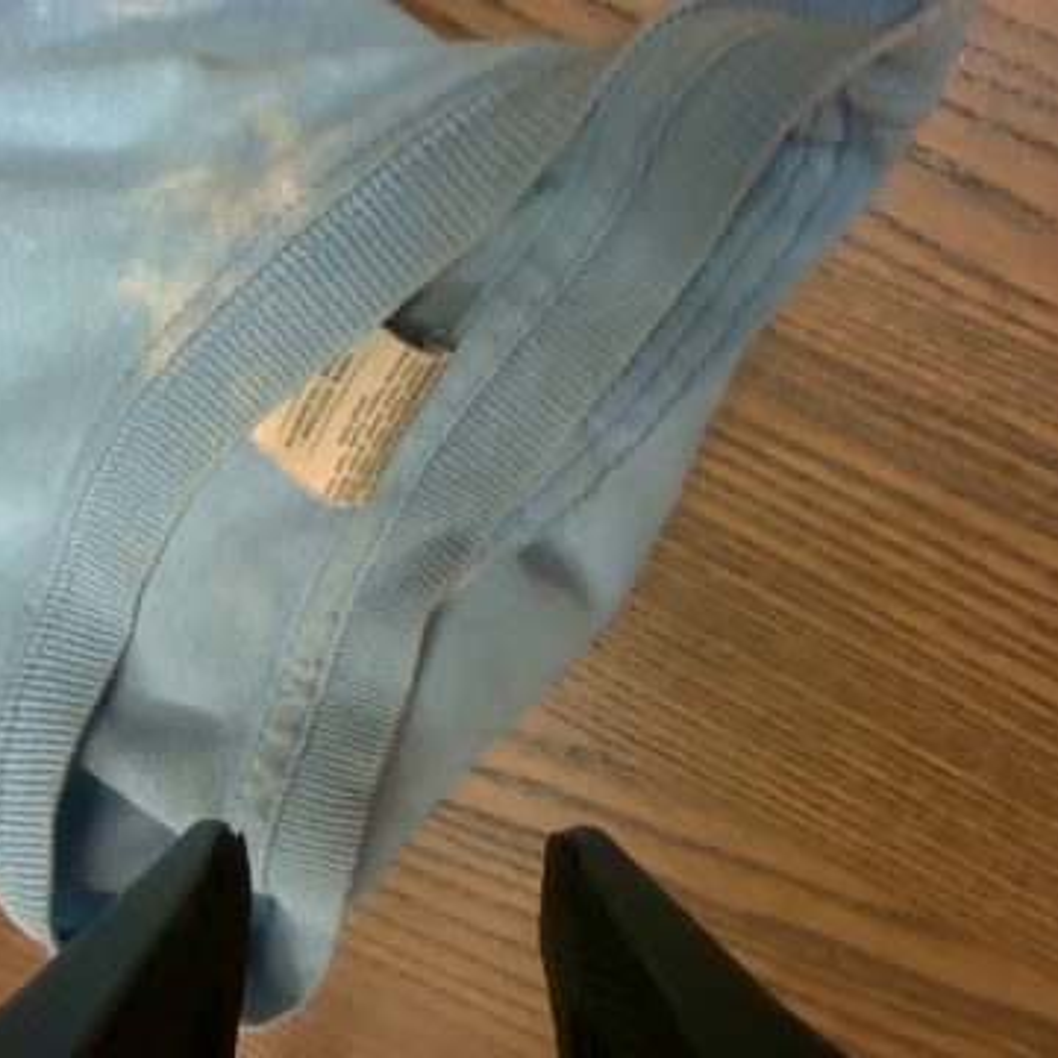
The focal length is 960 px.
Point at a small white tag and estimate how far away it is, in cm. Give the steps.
Position in the image: (330, 436)
Endpoints: (300, 483), (386, 333)
Apparent size = √((386 - 300)² + (483 - 333)²) = 173 px
Real size ≈ 2.7 cm
Depth = focal length · real size / apparent size = 960 · 2.7 / 173 = 15.0 cm
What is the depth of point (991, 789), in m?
0.182
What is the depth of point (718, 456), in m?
0.175
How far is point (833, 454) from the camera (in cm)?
16.9
